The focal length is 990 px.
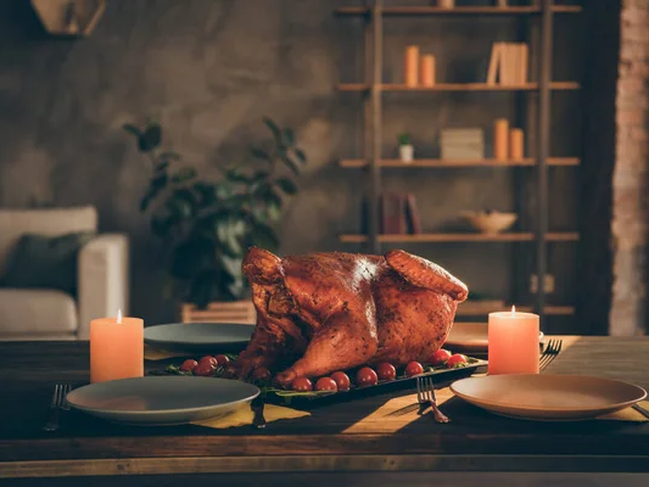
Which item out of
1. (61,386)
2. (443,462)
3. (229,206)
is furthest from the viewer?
(229,206)

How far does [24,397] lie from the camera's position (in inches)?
60.2

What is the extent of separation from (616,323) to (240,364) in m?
3.36

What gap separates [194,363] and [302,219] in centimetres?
351

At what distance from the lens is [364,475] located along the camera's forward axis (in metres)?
2.63

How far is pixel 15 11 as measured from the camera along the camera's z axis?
199 inches

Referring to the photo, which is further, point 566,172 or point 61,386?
point 566,172

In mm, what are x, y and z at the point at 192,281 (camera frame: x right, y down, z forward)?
(-612, 179, 4636)

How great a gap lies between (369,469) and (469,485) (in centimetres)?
136

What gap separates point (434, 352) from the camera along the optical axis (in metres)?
1.72

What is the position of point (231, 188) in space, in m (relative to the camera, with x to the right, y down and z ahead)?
(-0.44, -0.26, 4.68)

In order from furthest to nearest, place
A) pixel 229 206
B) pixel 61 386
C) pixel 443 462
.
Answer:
pixel 229 206 → pixel 61 386 → pixel 443 462

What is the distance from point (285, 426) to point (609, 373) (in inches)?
26.4

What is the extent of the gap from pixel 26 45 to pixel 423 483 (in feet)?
11.4

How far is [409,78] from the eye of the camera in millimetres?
4826

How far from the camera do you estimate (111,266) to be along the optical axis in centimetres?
422

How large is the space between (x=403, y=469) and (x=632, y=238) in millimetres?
3655

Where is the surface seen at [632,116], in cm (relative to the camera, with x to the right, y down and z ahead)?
(143, -59, 462)

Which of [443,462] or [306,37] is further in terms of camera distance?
[306,37]

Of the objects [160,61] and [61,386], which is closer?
[61,386]

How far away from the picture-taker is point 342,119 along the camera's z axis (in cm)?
514

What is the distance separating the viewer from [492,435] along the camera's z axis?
131 cm

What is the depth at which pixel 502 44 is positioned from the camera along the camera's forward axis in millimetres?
4788
